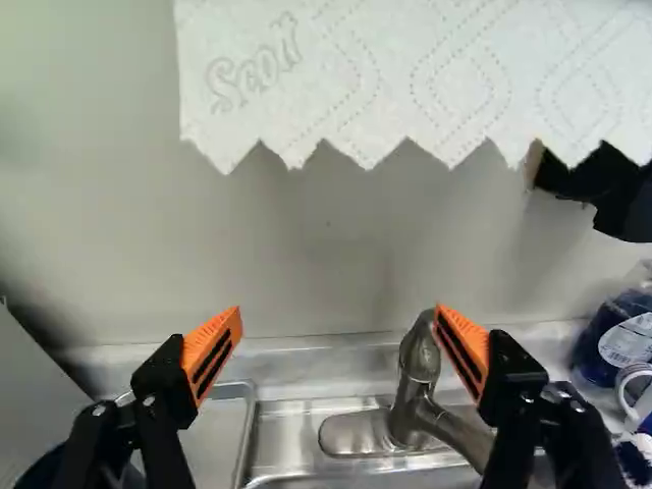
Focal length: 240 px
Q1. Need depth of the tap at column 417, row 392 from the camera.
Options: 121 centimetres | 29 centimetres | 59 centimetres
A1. 29 centimetres

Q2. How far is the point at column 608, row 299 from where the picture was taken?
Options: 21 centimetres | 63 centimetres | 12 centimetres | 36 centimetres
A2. 36 centimetres

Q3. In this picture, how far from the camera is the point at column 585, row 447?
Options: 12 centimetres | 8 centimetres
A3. 8 centimetres

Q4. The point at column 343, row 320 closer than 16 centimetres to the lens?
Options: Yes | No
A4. No

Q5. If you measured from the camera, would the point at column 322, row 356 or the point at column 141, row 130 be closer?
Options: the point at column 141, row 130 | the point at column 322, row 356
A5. the point at column 141, row 130

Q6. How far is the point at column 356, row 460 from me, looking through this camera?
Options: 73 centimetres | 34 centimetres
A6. 34 centimetres

